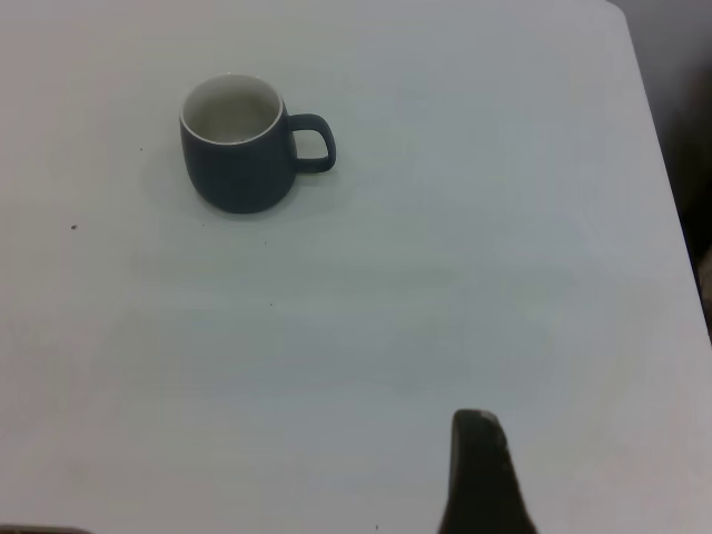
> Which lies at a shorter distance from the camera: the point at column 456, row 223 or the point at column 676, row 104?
The point at column 456, row 223
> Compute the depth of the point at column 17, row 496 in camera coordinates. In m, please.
0.450 meters
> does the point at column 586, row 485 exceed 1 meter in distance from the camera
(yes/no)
No
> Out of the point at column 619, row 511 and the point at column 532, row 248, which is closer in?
The point at column 619, row 511
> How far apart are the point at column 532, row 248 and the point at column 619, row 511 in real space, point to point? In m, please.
0.209 meters
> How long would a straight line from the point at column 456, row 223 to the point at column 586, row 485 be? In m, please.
0.227 meters
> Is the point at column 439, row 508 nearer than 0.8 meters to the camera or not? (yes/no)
Yes
